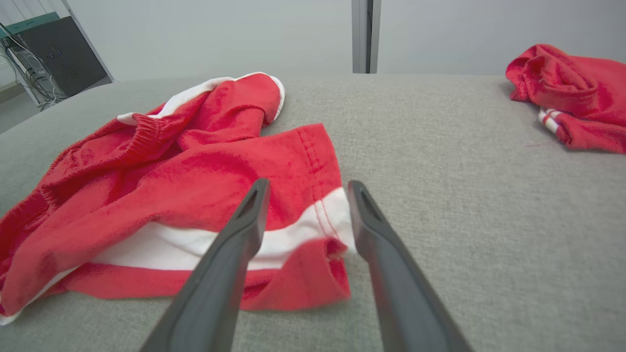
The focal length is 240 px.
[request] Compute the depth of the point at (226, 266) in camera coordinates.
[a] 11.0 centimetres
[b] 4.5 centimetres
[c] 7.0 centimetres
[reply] [c]
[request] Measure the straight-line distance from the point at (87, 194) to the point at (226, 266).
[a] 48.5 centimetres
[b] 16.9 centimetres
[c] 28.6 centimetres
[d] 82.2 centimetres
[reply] [b]
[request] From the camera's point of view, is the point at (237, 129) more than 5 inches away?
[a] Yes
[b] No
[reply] [a]
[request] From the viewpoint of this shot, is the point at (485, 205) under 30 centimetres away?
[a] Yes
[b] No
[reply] [a]
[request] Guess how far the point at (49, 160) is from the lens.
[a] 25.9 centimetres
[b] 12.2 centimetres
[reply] [a]
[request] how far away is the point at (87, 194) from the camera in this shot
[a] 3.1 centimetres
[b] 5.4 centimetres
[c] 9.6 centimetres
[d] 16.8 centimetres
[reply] [d]
